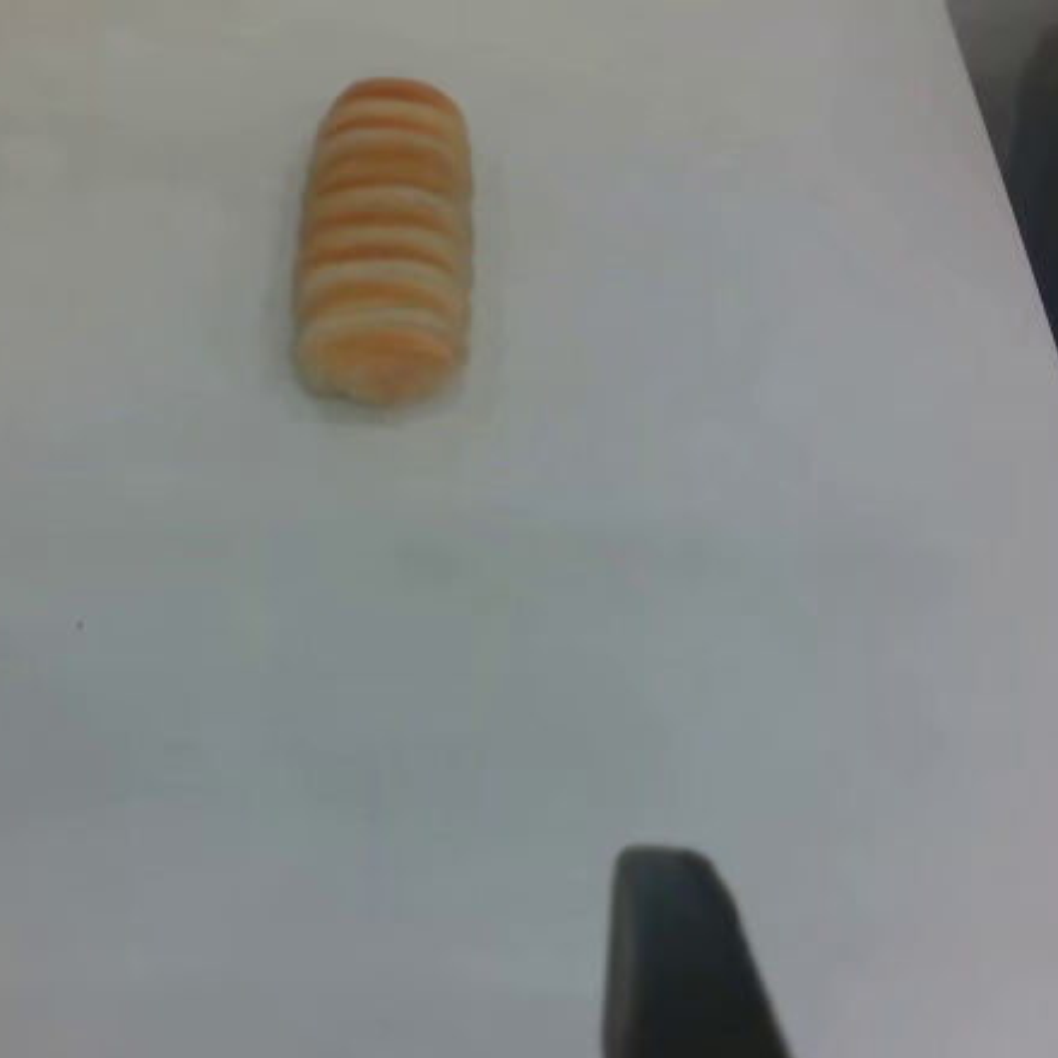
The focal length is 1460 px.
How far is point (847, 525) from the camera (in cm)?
51.1
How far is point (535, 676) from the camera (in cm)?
47.3
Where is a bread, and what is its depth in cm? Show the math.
Position in the image: (385, 253)
Endpoints: (300, 236), (470, 248)
Span in the image = √((470 - 300)² + (248 - 236)²) = 170 px
Real span ≈ 6.2 cm
Distance = focal length × real span / span in the image = 1460 × 6.2 / 170 = 53.2 cm
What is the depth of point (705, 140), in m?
0.606
